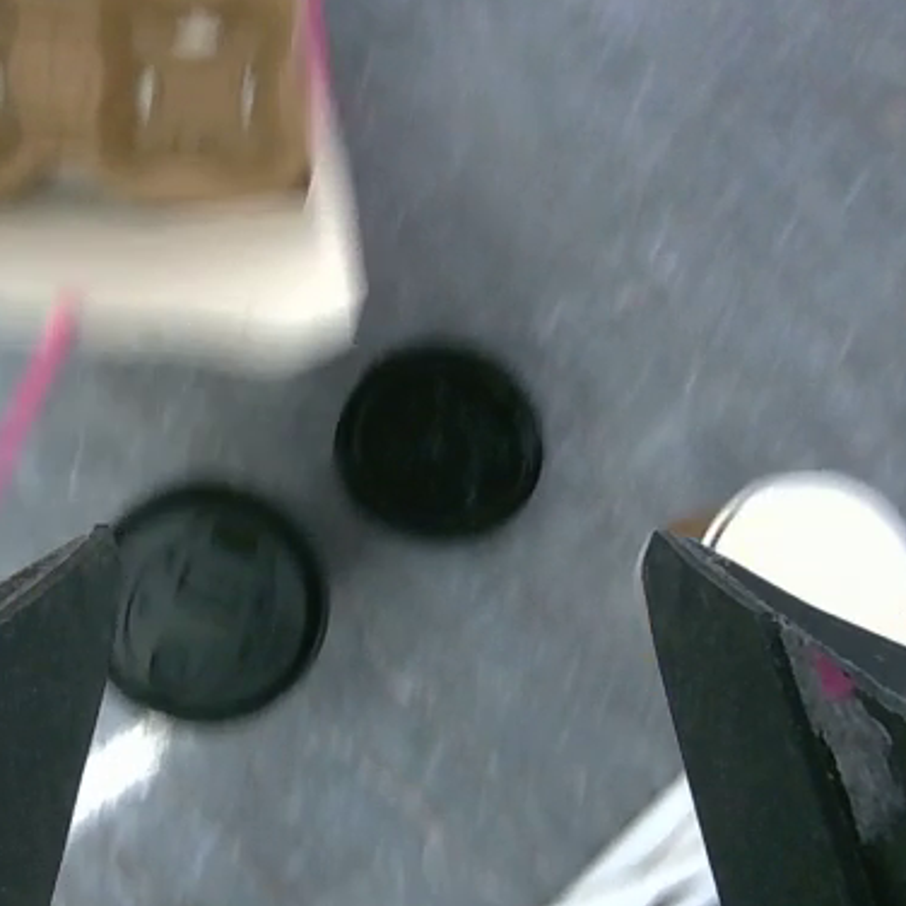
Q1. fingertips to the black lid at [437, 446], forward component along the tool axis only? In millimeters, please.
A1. about 188 millimeters

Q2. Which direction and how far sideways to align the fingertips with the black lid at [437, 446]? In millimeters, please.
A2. right: 23 millimeters

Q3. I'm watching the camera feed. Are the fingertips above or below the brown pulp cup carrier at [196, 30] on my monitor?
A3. below

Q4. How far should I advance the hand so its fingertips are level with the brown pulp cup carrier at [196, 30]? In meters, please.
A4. about 0.312 meters

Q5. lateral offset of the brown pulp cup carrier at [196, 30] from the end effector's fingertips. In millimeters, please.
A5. left: 81 millimeters

